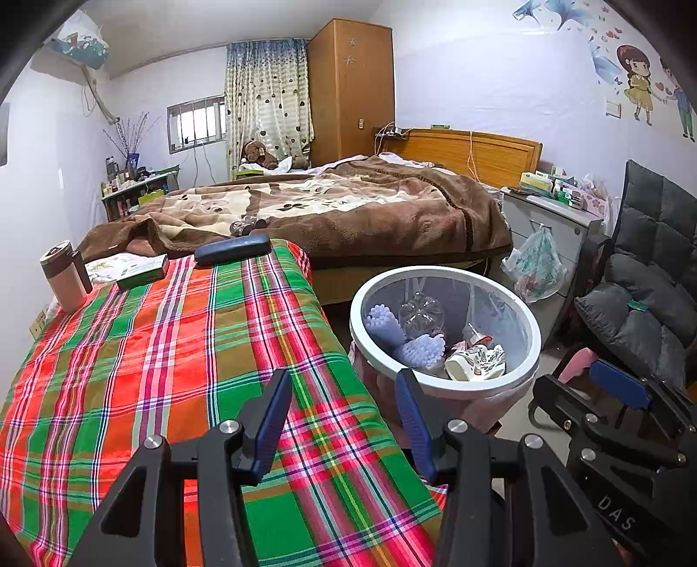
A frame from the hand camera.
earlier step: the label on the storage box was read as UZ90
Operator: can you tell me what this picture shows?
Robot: it's a bedroom seen from a gripper camera, with a bright plaid cloth in front, a lined bin beside it and a bed with a brown blanket behind.
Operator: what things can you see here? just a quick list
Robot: plaid cloth, trash bin, bed, wardrobe, curtain, tumbler, dark case, padded chair, wall stickers
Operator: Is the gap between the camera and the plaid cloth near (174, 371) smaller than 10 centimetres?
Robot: no
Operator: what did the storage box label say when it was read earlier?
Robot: the label was read as UZ90.
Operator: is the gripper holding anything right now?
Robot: no, the jaws are open and there's nothing between them.
